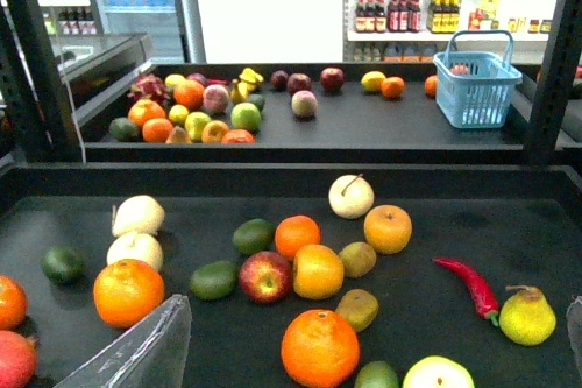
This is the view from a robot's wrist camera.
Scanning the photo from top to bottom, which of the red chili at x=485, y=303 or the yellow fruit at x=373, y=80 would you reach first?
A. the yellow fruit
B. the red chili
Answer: A.
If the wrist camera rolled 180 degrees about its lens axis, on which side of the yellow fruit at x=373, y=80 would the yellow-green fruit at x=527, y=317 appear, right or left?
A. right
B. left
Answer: B.
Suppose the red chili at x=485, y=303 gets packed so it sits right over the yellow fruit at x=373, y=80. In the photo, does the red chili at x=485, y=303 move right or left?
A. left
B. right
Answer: A.
